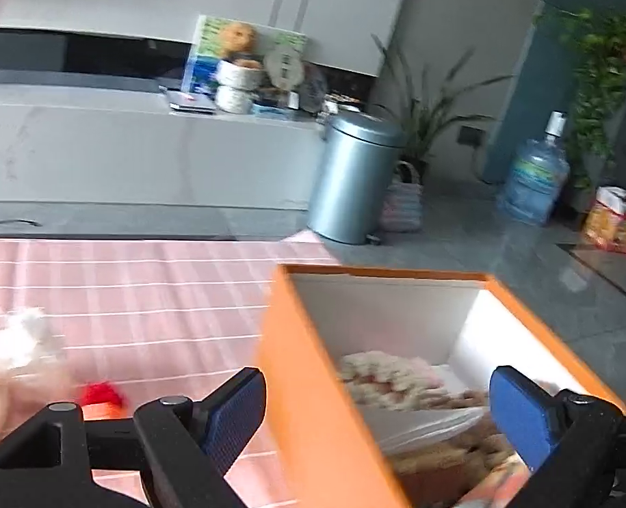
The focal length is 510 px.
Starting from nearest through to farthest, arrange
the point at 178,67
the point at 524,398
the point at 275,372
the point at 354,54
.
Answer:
1. the point at 524,398
2. the point at 275,372
3. the point at 178,67
4. the point at 354,54

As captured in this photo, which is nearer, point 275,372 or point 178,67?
point 275,372

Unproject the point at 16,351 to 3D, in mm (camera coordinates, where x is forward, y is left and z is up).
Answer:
(308, 209, -66)

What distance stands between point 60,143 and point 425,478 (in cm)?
142.3

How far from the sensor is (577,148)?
2394 mm

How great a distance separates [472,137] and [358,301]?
209.9 centimetres

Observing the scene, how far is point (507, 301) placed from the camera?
0.43m

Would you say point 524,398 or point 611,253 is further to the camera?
point 611,253

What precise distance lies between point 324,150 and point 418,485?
1.44m

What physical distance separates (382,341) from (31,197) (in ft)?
4.40

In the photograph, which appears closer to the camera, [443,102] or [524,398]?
[524,398]

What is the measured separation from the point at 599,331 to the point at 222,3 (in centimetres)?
173.3

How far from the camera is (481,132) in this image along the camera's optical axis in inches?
91.06

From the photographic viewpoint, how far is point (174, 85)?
1.67m

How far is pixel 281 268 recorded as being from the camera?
370 millimetres

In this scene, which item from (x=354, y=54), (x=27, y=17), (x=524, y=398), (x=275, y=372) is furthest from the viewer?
(x=354, y=54)

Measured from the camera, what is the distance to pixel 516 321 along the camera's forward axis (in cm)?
42.2

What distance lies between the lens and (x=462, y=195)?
243.5cm

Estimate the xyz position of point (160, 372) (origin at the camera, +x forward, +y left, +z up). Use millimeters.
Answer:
(406, 129, -98)

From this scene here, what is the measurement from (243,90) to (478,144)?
126.6 cm

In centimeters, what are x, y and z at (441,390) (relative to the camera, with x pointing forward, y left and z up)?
(38.0, -9.9, -10.7)

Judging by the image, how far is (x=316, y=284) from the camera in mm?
394

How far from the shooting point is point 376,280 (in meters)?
0.41
